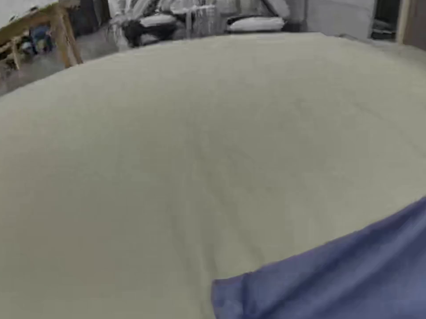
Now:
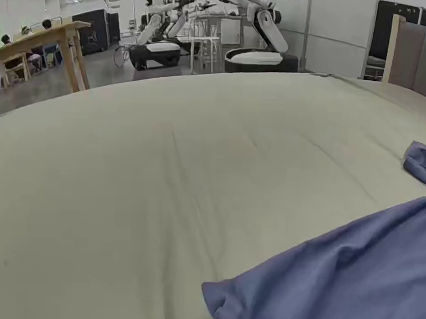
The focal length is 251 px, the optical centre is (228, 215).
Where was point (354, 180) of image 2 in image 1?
[413, 144]
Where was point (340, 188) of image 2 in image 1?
[403, 153]
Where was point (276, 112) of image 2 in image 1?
[303, 68]
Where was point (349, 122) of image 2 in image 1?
[382, 80]
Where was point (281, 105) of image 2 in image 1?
[306, 62]
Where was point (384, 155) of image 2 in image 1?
out of view
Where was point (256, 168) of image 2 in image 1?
[303, 128]
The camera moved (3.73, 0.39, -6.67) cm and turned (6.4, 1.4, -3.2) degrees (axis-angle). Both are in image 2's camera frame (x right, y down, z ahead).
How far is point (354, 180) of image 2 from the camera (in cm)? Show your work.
In image 1: (413, 144)
Lens distortion: too large to triangulate
Depth by eye: about 30.0 cm
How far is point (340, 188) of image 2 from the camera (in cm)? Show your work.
In image 1: (403, 153)
Lens distortion: too large to triangulate
Depth by eye: about 28.6 cm
